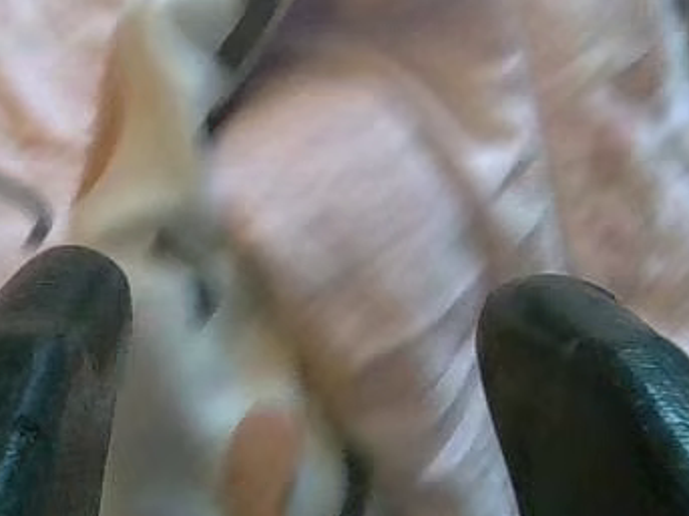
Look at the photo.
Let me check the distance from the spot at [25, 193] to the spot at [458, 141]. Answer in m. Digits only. 0.123
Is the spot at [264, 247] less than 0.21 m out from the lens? Yes.
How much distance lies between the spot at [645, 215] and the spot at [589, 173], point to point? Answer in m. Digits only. 0.020
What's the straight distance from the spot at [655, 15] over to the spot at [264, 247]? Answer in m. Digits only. 0.153
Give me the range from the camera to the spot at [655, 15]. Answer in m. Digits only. 0.231
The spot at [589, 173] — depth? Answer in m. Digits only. 0.222
